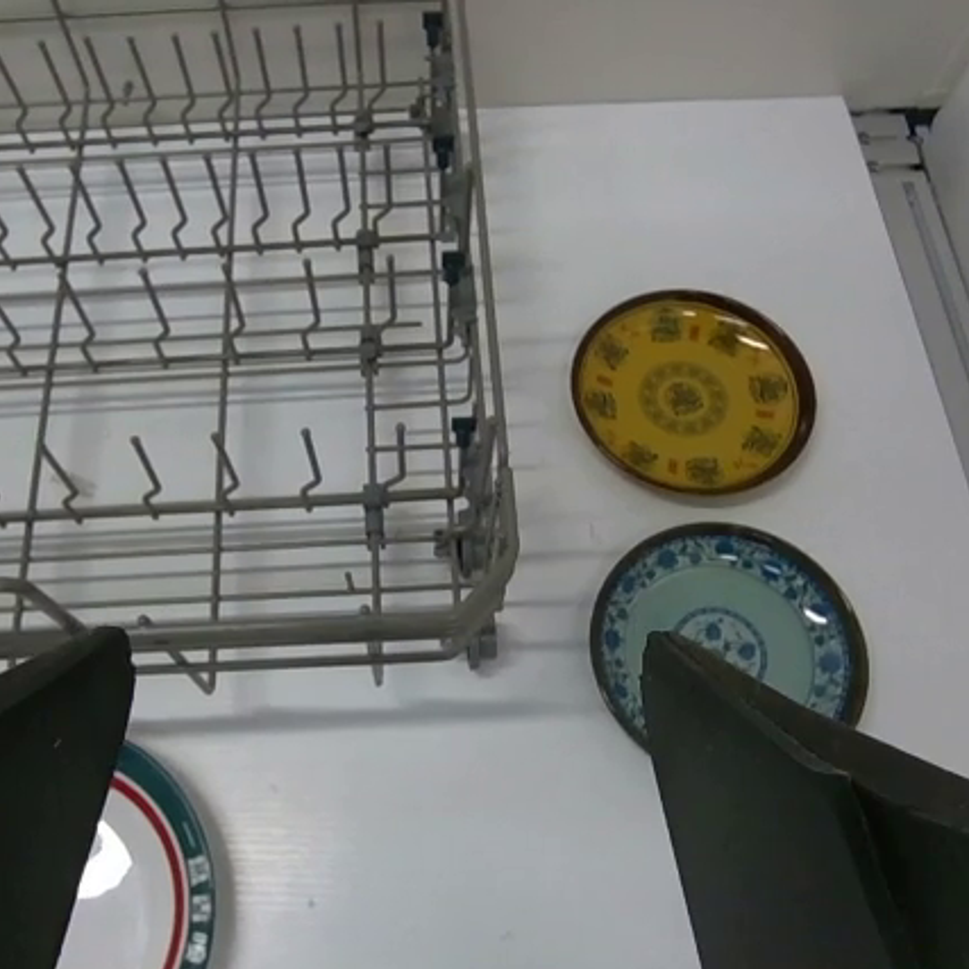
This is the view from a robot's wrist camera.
Question: To put the small yellow-brown plate at pixel (x=693, y=393) at the small teal patterned plate at pixel (x=727, y=629), which way in the frame must it move? Answer with up or down.
Answer: down

Question: Is the small yellow-brown plate at pixel (x=693, y=393) narrow enough for fingers limited to a 100 mm opening? Answer yes or no.
Answer: no

Question: Should the small teal patterned plate at pixel (x=727, y=629) be moved right or left so that it lands in the horizontal middle of the photo?
Answer: left

